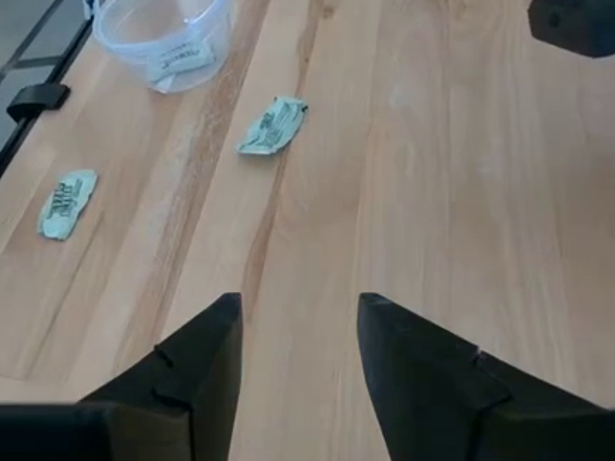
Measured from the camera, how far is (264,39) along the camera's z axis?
0.360 metres

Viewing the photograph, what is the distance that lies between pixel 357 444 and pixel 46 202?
0.253 metres

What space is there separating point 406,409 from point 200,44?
294 millimetres

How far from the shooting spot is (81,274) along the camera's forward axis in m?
0.265

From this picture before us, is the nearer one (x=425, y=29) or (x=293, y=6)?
(x=425, y=29)

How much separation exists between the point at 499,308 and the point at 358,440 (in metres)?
0.085

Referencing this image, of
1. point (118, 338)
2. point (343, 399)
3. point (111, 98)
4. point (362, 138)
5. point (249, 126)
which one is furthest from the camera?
point (111, 98)

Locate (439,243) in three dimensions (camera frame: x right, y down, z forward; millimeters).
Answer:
(64, 6, 236)

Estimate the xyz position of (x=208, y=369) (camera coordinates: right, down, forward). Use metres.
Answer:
(-0.015, 0.021, 0.067)

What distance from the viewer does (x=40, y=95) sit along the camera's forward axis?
36.9 centimetres

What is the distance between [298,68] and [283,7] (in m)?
0.084

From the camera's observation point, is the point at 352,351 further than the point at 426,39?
No

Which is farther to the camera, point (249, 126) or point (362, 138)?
point (249, 126)

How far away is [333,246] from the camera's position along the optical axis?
246mm

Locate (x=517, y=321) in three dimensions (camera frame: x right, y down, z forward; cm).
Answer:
(9.0, 3.9, 20.9)

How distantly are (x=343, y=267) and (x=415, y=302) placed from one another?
0.129 ft

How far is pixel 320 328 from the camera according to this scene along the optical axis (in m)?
0.222

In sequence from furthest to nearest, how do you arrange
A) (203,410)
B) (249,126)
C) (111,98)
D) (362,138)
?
(111,98) > (249,126) > (362,138) > (203,410)

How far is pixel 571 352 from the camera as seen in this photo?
19.8 cm

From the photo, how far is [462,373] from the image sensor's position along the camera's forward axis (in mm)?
70

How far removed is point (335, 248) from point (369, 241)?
0.058 feet

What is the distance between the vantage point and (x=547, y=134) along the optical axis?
260 millimetres

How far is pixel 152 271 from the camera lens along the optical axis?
10.12 inches
